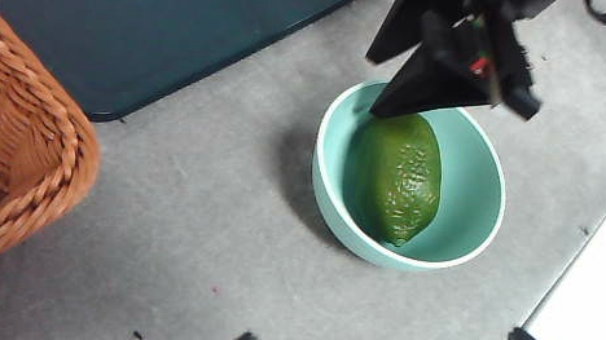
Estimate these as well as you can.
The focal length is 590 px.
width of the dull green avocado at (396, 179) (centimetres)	5
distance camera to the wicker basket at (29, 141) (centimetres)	27
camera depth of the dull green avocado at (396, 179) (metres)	0.34
